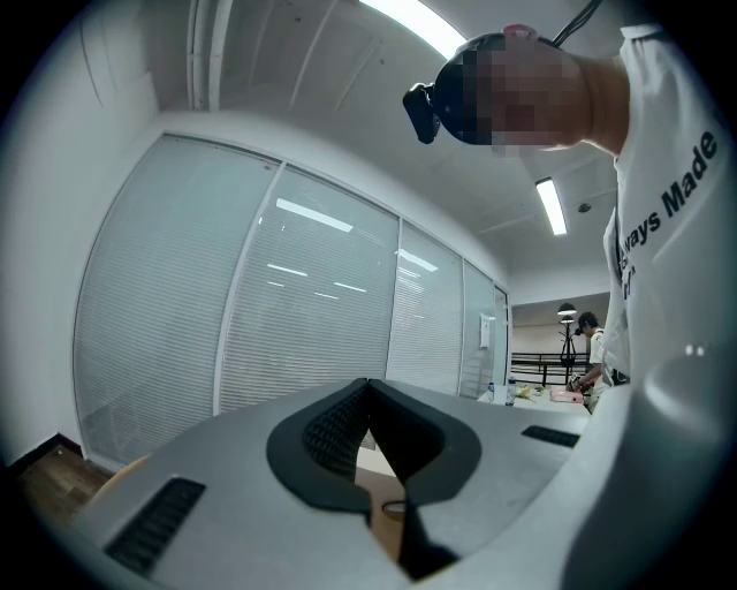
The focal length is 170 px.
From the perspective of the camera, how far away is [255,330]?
866 mm

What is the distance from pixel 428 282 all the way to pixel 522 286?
10.047ft

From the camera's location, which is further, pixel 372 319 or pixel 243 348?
pixel 372 319

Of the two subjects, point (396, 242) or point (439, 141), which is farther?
point (439, 141)

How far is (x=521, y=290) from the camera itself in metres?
3.08

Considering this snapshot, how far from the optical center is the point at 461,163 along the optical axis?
200.7cm

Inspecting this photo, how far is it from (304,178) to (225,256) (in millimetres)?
813

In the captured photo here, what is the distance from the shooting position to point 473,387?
6.640ft

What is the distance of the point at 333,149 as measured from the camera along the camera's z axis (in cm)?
130.4

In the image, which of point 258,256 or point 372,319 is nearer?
point 258,256

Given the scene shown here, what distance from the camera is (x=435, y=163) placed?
214.6 cm

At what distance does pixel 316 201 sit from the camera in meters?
1.17

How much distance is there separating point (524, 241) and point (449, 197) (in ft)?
7.99

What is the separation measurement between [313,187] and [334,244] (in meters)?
0.49

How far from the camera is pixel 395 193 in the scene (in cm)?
164.8

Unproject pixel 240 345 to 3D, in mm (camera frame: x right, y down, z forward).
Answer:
(-712, 283, 809)

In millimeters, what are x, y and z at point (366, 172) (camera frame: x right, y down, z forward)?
(-24, -1179, 1480)

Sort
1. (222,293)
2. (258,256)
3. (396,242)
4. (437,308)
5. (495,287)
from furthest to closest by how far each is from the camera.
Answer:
(495,287)
(437,308)
(396,242)
(258,256)
(222,293)

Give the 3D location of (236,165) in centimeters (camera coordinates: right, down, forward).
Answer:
(-92.0, -89.5, 86.4)

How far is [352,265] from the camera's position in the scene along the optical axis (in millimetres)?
1260

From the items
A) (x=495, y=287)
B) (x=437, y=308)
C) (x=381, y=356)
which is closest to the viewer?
(x=381, y=356)

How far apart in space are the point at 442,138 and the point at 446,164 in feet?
1.46

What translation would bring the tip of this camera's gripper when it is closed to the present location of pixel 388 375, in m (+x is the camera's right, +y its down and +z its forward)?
(0.145, 0.589, 1.184)

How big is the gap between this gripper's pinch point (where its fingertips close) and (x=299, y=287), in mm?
1031

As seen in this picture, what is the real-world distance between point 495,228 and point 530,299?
1.82m

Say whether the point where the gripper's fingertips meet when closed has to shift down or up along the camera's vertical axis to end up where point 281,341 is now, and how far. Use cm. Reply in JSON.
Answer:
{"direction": "down", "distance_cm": 22.6}

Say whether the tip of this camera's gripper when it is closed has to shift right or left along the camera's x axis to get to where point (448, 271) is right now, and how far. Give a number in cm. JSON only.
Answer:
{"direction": "right", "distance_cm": 93.2}
